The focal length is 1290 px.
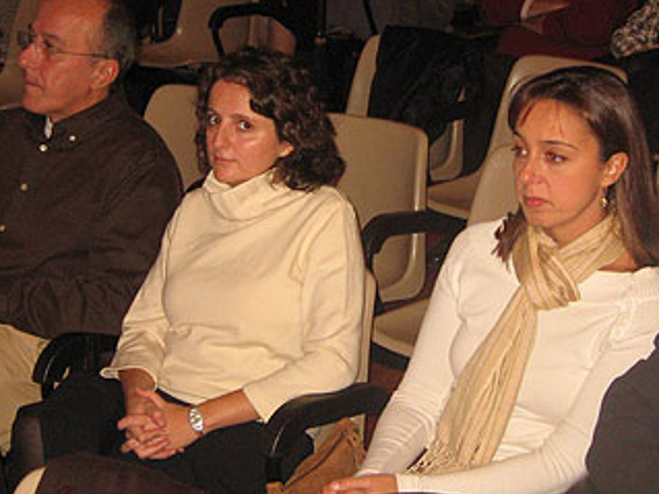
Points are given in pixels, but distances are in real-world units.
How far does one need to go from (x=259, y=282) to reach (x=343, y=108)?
3.30 meters

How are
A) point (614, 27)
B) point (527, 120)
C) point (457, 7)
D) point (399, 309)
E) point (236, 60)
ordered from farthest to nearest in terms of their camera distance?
point (457, 7) > point (614, 27) > point (399, 309) > point (236, 60) > point (527, 120)

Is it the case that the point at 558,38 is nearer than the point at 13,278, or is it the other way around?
the point at 13,278

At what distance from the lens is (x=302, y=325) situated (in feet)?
8.46

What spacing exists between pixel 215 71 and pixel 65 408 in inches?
29.4

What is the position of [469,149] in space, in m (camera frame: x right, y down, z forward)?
(0.49, -0.34, 4.46)

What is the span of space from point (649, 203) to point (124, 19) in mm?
1452

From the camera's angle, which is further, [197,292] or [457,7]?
[457,7]

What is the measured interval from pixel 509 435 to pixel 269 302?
1.89 ft

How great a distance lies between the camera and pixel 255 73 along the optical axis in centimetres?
264

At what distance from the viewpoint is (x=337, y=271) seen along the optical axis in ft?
8.33

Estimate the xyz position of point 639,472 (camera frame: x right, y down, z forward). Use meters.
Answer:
(0.48, 0.35, 1.98)

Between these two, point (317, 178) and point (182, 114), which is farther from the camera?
point (182, 114)

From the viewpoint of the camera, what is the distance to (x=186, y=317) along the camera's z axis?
2666mm

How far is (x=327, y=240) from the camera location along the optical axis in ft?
8.40

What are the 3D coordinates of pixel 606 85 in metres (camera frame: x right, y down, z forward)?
(0.49, -0.28, 2.24)

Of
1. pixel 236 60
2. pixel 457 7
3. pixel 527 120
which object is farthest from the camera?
pixel 457 7

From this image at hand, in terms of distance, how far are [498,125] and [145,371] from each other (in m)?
1.45

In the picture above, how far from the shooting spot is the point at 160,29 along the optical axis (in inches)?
267

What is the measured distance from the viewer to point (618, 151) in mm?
2225

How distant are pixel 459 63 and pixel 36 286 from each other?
79.3 inches

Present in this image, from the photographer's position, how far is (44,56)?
3.03 m

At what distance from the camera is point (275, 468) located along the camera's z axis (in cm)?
238
